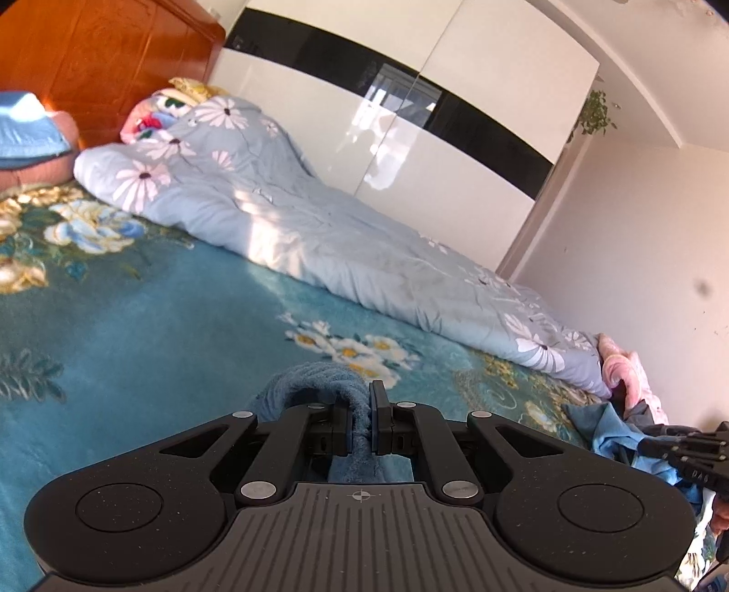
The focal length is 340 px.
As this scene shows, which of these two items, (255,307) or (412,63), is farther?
(412,63)

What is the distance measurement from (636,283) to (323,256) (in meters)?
2.505

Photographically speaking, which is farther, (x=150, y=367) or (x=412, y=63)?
(x=412, y=63)

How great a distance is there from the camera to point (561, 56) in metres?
1.401

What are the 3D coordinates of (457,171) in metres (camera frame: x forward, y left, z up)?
(1.763, -0.550, 0.804)

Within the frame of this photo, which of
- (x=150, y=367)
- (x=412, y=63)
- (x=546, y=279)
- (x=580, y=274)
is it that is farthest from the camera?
(x=546, y=279)

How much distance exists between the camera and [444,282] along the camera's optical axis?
2.737 ft

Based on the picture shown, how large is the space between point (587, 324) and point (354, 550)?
115.56 inches

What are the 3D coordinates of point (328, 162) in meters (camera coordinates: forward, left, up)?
(1.690, 0.173, 0.804)

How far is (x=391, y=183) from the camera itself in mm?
1778

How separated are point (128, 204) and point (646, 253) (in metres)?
2.955

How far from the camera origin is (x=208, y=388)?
0.294m

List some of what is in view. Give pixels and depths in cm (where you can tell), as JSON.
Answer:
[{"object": "dusty-blue garment", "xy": [310, 387]}, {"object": "white wardrobe", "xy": [433, 150], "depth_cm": 170.4}, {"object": "light-blue flowered quilt", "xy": [319, 237], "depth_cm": 68.3}, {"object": "teal floral bed cover", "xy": [160, 328], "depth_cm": 32.5}]

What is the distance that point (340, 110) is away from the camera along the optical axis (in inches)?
61.65

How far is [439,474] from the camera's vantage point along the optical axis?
6.6cm

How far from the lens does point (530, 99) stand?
1.558 meters

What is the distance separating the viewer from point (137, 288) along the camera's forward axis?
1.186 feet

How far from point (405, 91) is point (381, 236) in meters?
1.088
